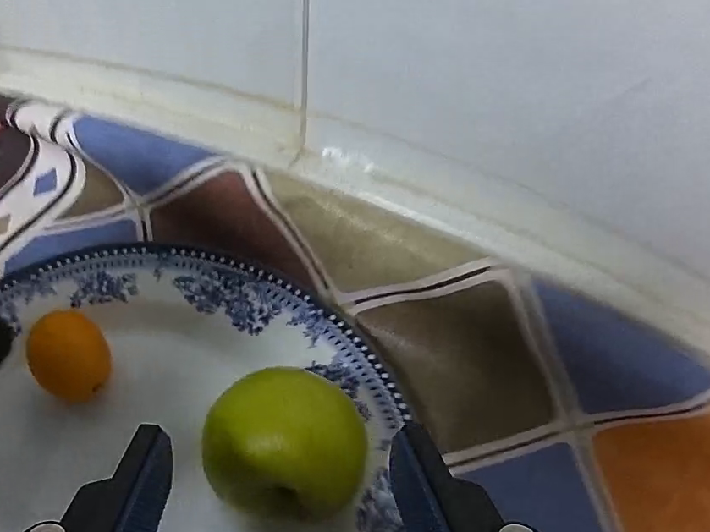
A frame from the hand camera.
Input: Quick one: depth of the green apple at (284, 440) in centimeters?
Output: 13
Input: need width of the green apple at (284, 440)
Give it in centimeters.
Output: 5
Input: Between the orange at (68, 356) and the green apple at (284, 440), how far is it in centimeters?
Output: 9
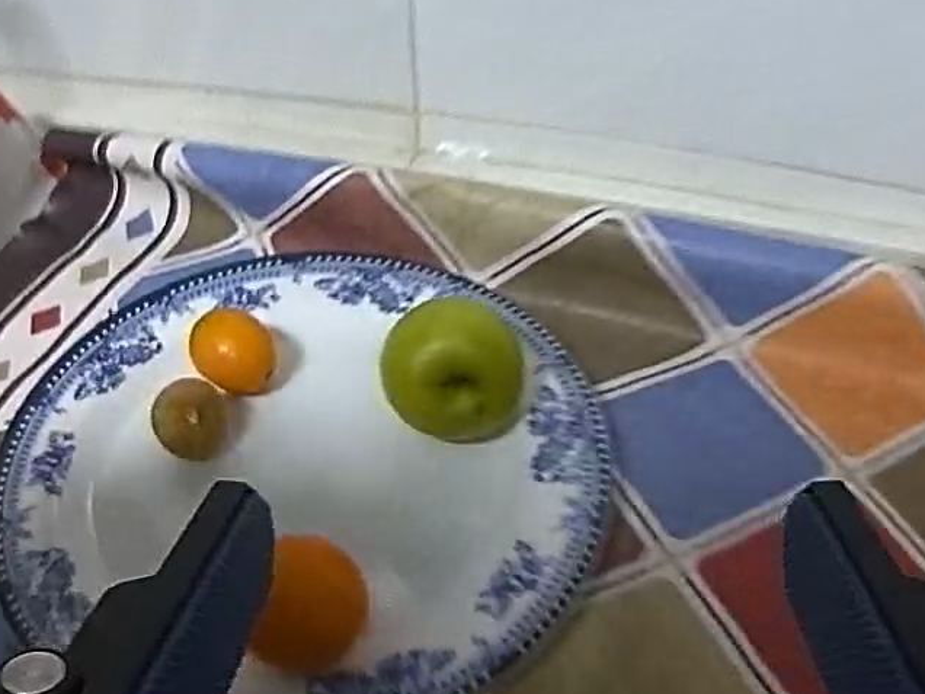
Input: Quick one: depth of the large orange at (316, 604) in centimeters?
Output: 23
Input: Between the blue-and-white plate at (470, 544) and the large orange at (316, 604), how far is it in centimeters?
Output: 6
